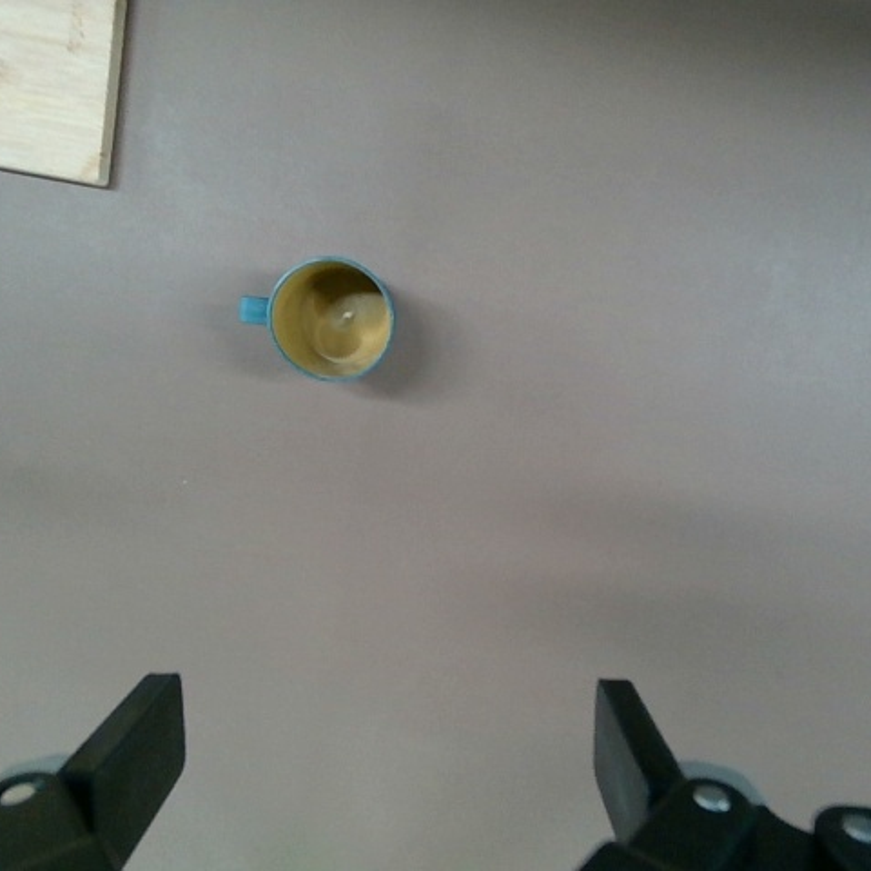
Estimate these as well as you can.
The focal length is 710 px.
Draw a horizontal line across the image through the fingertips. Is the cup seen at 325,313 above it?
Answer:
yes
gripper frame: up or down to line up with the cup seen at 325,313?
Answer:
up
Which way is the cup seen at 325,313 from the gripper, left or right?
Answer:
left
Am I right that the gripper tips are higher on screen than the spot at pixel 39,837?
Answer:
yes
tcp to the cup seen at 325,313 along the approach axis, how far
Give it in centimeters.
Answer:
approximately 40.3 centimeters
